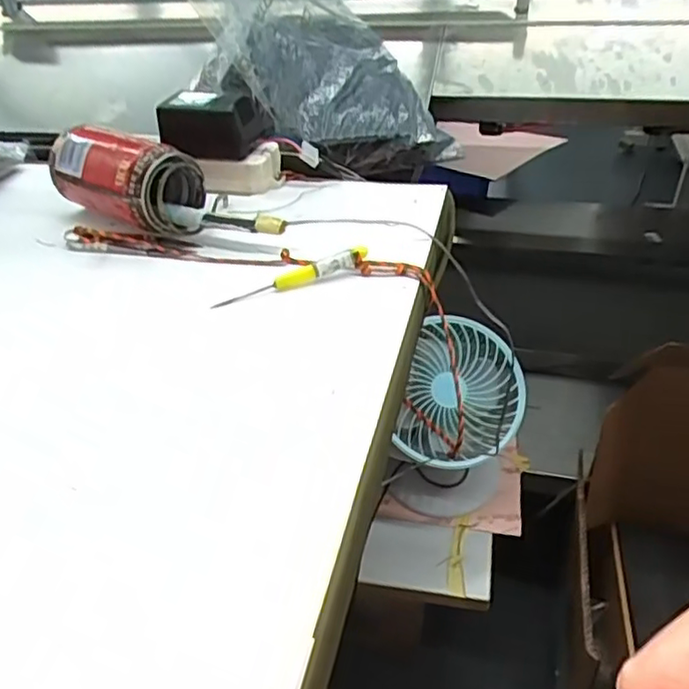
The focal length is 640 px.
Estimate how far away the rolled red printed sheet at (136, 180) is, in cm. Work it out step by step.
Edges: (50, 152), (205, 204)
Physical size ≈ 12.5 cm
Apparent size = √((205 - 50)² + (204 - 152)²) = 163 px
Depth = focal length · physical size / apparent size = 640 · 12.5 / 163 = 49.1 cm
